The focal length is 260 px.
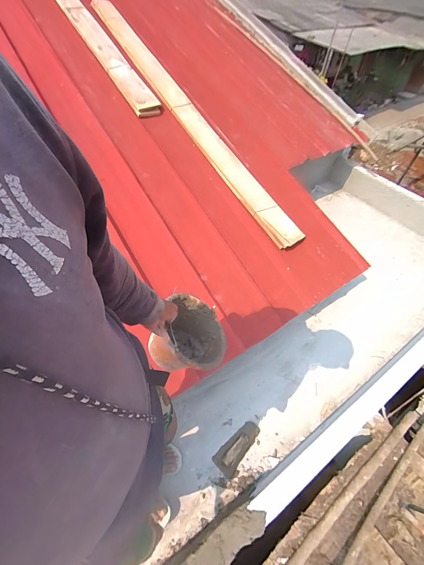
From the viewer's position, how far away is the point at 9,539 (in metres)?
0.162

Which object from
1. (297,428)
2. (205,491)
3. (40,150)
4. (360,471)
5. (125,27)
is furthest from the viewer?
(125,27)

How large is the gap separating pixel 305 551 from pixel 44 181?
189.5 cm

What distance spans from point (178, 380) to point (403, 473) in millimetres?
1516

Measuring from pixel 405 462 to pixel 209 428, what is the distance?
1.245 meters

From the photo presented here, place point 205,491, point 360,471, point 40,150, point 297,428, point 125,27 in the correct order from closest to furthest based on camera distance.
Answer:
point 40,150 → point 205,491 → point 297,428 → point 360,471 → point 125,27

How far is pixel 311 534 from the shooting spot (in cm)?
133.5

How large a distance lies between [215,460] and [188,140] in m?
1.830

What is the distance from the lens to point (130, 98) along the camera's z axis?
1.773 metres

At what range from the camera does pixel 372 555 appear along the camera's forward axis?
1323mm

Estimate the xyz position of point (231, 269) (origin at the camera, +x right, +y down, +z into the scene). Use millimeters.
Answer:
(107, -73, 1416)

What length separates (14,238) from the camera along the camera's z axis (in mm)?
149

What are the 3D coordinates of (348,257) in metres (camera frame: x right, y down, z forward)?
(0.853, -0.157, 1.617)

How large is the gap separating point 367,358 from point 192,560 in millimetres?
1258

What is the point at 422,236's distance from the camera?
2247 millimetres

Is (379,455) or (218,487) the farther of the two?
(379,455)

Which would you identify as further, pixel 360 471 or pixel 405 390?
pixel 405 390

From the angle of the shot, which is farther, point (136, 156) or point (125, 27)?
point (125, 27)

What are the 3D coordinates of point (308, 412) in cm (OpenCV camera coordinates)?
(48.0, 65.1, 129.5)

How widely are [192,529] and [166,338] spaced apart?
2.756 feet

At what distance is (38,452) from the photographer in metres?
0.168

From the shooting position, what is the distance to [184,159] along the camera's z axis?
5.457 feet

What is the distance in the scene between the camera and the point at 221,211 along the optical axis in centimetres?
162.0
